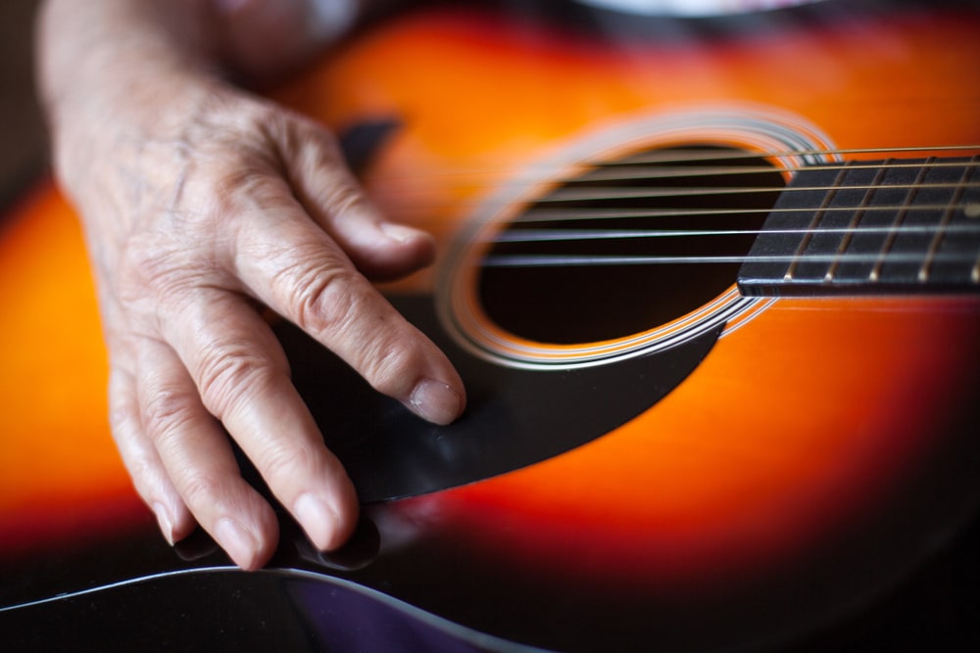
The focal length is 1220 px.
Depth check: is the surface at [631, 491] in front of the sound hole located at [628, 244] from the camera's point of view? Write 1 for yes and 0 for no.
1
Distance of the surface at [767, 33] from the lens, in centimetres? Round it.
47 cm
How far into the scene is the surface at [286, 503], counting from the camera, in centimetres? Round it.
33 cm
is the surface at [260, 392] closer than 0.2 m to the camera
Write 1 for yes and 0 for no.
0
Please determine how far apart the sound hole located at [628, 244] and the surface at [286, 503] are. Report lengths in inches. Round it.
6 in
